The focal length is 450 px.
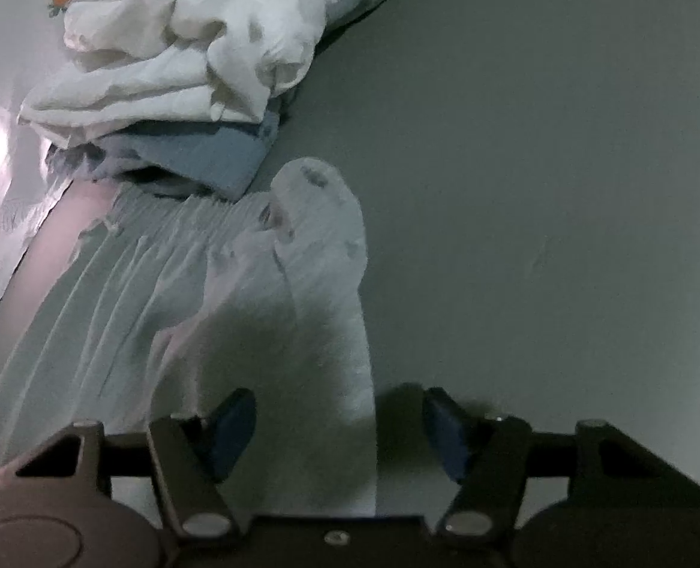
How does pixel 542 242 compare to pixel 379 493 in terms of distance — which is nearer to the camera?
pixel 379 493

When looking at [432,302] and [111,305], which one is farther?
[111,305]

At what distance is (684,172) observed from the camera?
0.507 feet

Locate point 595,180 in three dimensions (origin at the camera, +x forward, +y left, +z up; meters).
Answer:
(0.175, -0.110, 0.046)

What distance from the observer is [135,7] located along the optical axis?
236 mm

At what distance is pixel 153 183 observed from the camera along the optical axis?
1.119 feet

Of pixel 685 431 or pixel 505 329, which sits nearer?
pixel 685 431

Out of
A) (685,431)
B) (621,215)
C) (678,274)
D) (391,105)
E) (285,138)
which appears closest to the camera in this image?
(685,431)

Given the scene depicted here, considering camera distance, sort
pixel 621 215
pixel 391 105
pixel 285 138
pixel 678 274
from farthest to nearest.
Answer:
pixel 285 138, pixel 391 105, pixel 621 215, pixel 678 274

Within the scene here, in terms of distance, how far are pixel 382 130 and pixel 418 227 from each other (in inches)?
3.17

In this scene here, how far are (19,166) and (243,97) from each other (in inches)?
18.78

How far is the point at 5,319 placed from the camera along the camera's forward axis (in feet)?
1.470

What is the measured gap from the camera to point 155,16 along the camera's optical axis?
233mm

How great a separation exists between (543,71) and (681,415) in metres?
0.198

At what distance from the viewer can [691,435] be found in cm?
11.2

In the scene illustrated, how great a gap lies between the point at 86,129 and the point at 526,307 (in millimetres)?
336

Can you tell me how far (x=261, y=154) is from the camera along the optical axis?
0.939 feet

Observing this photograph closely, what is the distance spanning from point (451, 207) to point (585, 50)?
0.139 metres

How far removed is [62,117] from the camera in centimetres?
29.5

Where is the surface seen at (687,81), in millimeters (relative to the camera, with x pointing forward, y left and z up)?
(172, -182, 109)

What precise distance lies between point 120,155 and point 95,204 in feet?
0.562

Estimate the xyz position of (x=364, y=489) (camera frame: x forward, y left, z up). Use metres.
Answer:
(0.149, -0.006, -0.073)

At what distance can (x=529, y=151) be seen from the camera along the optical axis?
0.200 m
